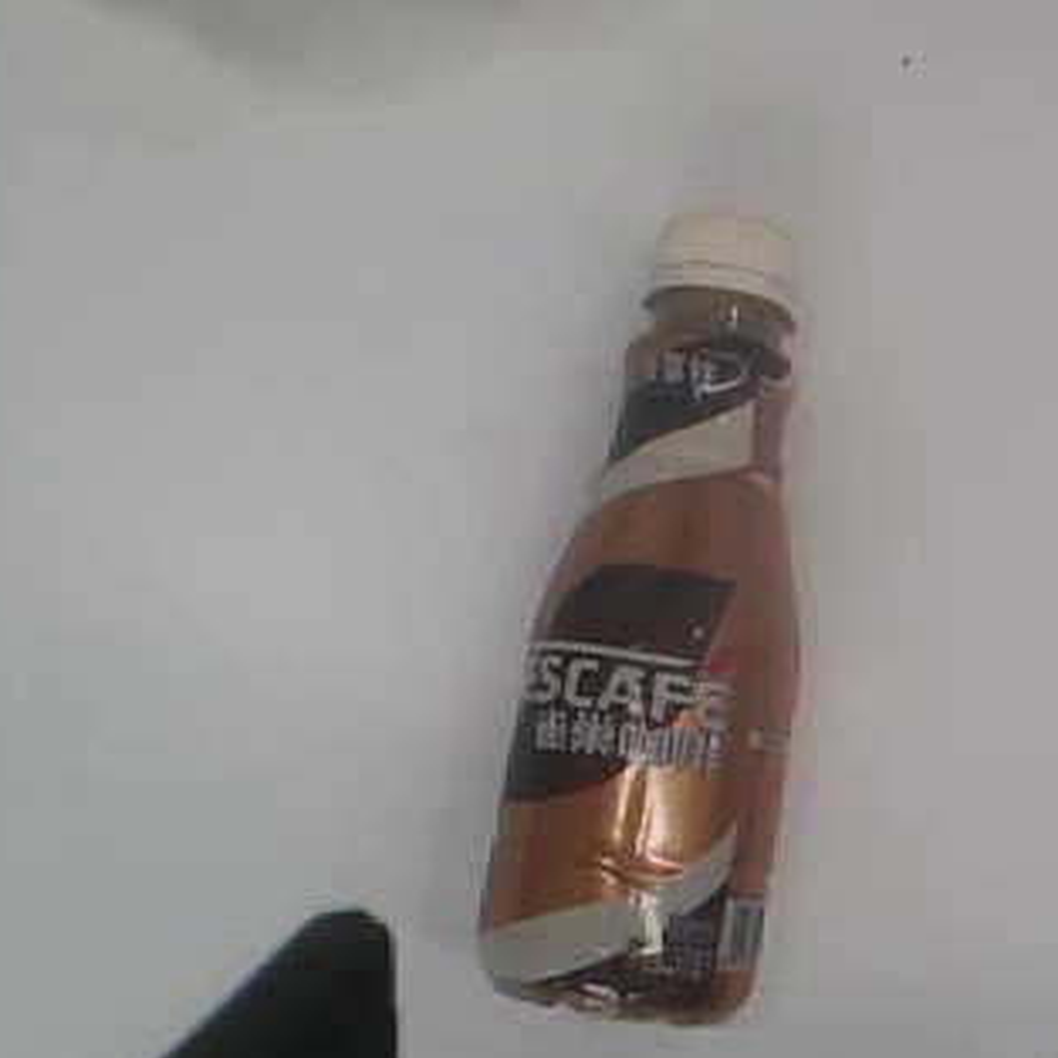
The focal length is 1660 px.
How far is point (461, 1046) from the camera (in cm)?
36.4
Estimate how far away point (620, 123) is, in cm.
38.6
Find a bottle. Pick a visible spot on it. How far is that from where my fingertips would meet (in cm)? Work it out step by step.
Where the fingertips would meet: at (742, 1027), depth ≈ 12.0 cm
Bottle: at (660, 677), depth ≈ 31.8 cm
Ahead = object depth - fingertip depth = 31.8 - 12.0 = 19.8 cm
Right of the fingertips ≈ -1.2 cm
Down from the fingertips ≈ -1.5 cm
Distance = sqrt(ahead^2 + right^2 + down^2) = sqrt(19.8^2 + (-1.2)^2 + (-1.5)^2) = 19.9 cm
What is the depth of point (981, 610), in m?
0.382
